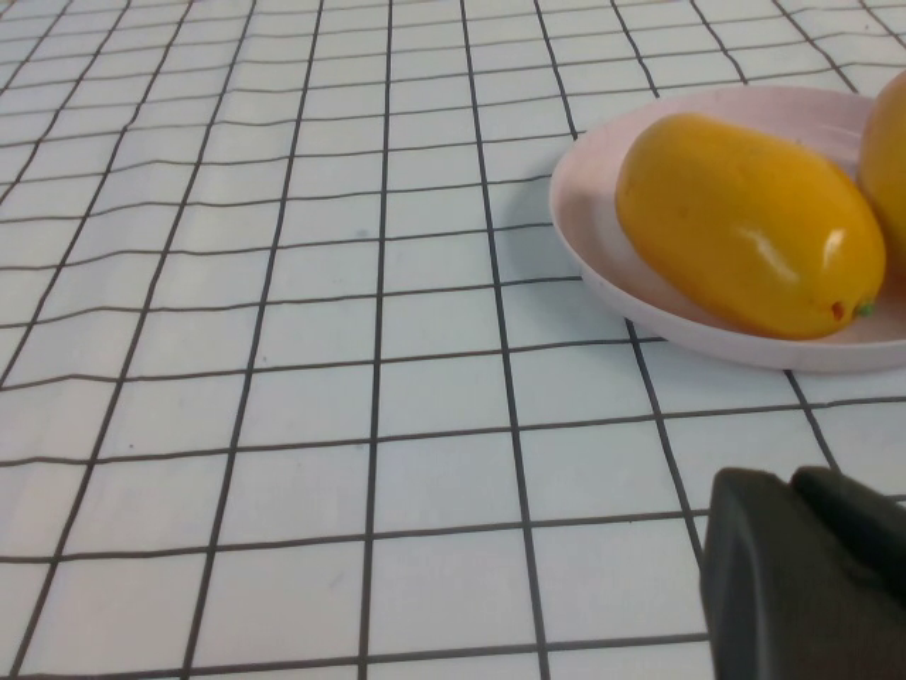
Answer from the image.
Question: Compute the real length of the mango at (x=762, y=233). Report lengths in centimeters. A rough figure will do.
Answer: Approx. 11 centimeters

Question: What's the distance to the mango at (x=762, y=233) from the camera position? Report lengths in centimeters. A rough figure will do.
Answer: Approx. 28 centimeters

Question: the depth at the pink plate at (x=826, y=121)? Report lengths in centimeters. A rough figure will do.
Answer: Approx. 40 centimeters

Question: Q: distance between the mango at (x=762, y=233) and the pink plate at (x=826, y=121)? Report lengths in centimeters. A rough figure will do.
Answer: Approx. 15 centimeters

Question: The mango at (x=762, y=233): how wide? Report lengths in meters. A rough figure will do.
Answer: Approx. 0.07 meters

